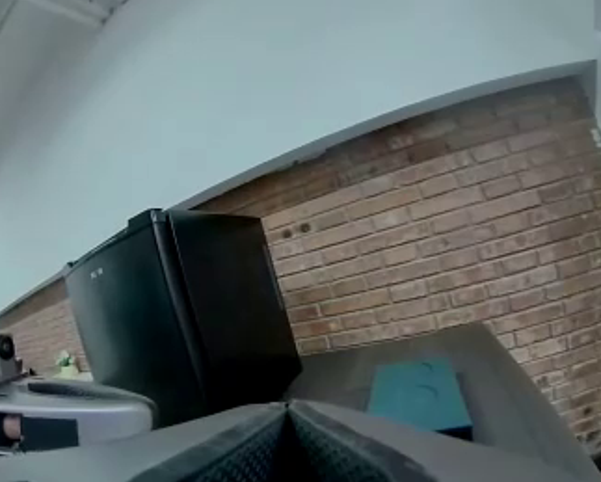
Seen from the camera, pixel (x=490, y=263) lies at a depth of 30.5 in.
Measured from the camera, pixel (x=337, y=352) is 35.5 in away.
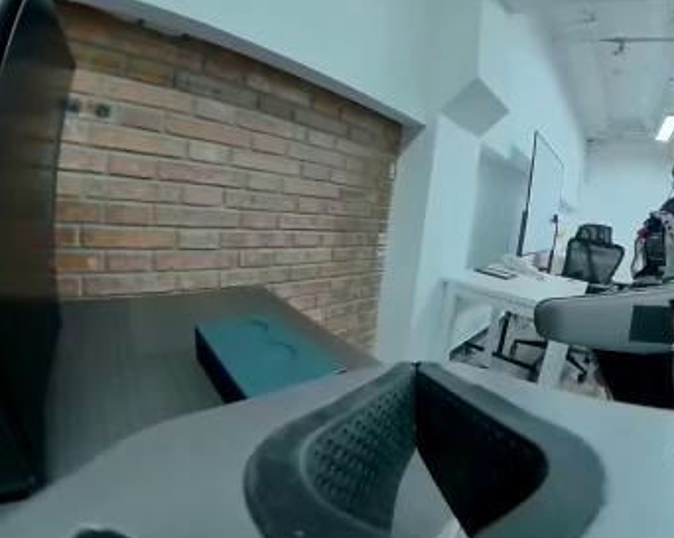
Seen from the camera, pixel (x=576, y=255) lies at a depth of 76.6 in.
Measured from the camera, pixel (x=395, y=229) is 50.4 in away.
